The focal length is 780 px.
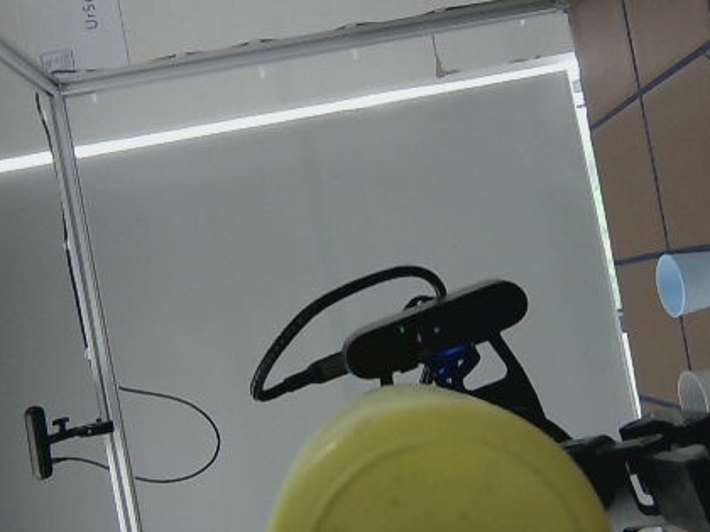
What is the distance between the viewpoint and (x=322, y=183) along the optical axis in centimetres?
239.1

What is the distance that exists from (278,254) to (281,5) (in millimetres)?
773

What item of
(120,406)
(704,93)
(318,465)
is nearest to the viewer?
(318,465)

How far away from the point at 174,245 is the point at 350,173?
579 millimetres

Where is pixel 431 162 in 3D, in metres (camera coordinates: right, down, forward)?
(0.234, -0.314, 2.387)

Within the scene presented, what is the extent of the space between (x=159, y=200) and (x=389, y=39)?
47.99 inches

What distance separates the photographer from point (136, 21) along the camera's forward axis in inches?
96.93

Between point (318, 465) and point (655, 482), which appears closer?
point (318, 465)

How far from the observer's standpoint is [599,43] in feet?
4.194

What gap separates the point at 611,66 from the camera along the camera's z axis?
124.6cm

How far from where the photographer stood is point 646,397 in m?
1.353

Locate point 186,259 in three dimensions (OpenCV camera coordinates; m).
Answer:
(-0.511, -0.020, 2.395)

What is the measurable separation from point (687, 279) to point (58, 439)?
39.39 inches

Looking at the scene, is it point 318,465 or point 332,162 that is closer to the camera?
point 318,465

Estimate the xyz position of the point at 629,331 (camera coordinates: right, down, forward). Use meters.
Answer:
(0.488, 0.117, 1.374)

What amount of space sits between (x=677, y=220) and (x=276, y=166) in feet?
4.876

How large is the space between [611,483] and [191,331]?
2205mm

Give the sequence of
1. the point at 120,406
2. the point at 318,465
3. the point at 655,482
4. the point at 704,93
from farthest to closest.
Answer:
the point at 120,406 > the point at 704,93 > the point at 655,482 > the point at 318,465

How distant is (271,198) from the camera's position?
2393mm

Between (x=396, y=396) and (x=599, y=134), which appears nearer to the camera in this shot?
(x=396, y=396)

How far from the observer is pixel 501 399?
32.4cm

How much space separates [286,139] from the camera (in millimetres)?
2397

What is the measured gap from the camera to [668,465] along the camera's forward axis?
0.243 meters
